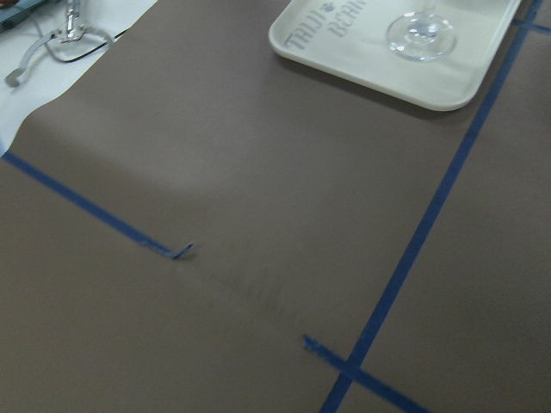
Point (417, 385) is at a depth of 28 centimetres.
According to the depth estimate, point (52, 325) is 33 centimetres from the camera.
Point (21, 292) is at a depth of 35 centimetres.
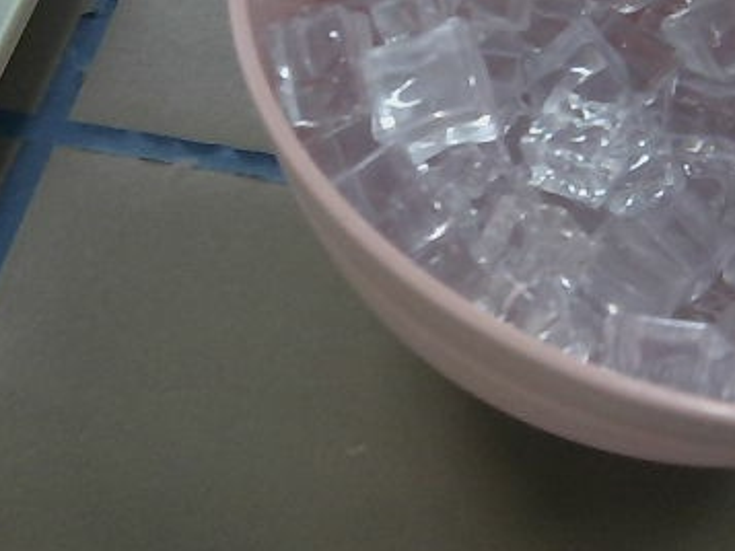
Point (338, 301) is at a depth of 26 centimetres.
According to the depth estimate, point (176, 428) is 24 centimetres from the camera.
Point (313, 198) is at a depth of 17 centimetres.
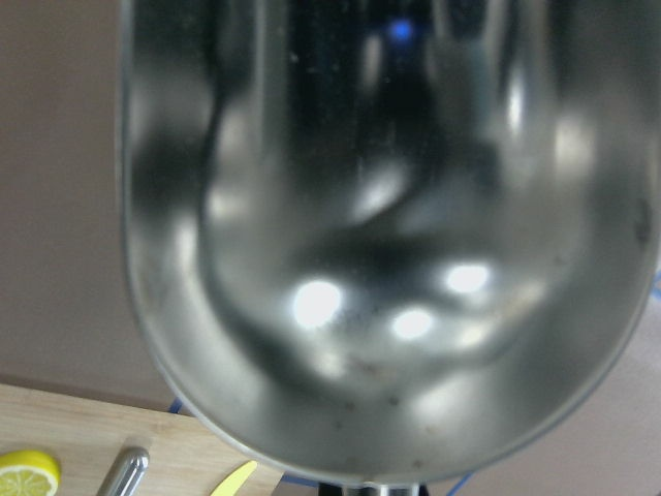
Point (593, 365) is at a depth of 19 centimetres.
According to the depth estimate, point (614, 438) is 69 centimetres from the camera.
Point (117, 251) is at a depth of 37 centimetres.
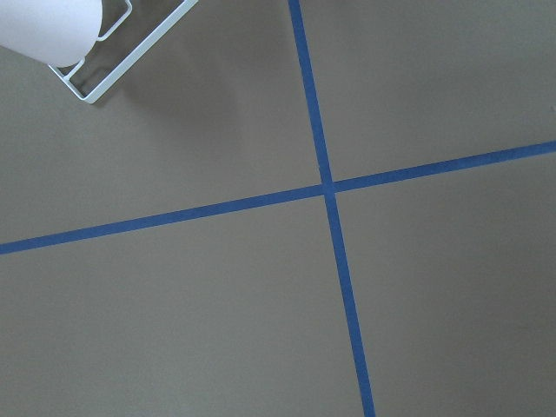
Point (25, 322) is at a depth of 39 centimetres.
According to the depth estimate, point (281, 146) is 37 centimetres from the camera.
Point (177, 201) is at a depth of 38 centimetres.
